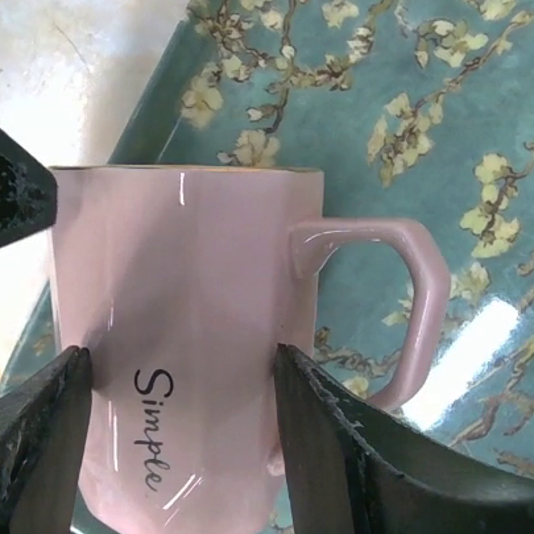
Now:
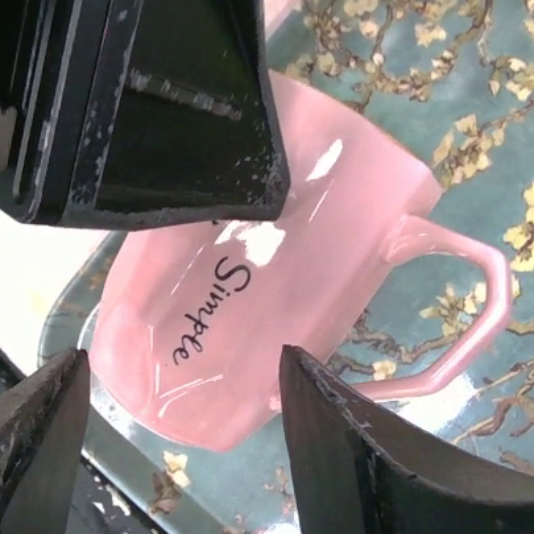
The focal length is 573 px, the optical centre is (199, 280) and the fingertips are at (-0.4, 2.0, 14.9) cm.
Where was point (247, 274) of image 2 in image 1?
[167, 376]
